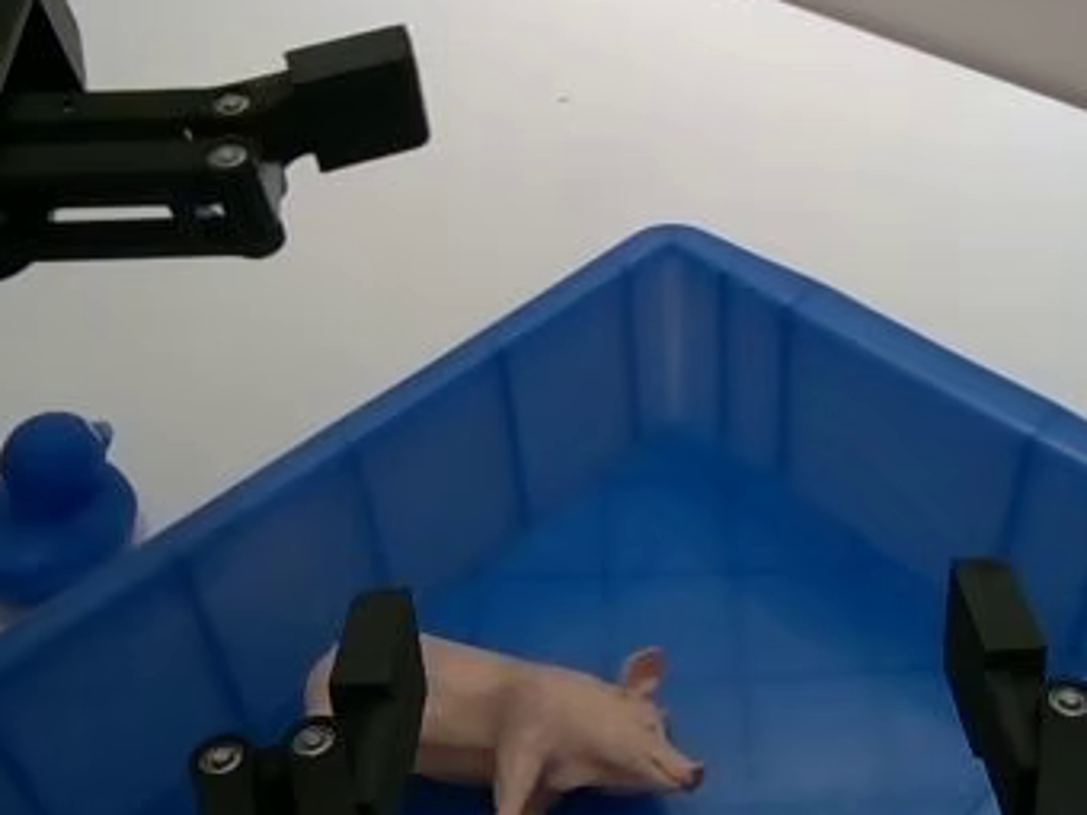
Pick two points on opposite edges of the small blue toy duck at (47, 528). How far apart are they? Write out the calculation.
Actual size ~ 5.4 cm
Endpoints: (4, 609), (104, 423)
Size in the image = sqrt((104 - 4)**2 + (609 - 423)**2) = 211 px
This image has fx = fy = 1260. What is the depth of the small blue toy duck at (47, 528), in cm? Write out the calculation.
Depth = focal length * actual size / size in the image = 1260 * 5.4 / 211 = 32.2 cm
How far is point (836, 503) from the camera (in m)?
0.357
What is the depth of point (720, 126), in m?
0.533
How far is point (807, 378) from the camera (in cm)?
34.3
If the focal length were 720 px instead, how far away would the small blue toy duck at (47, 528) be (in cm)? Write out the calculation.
Depth = focal length * actual size / size in the image = 720 * 5.4 / 211 = 18.4 cm
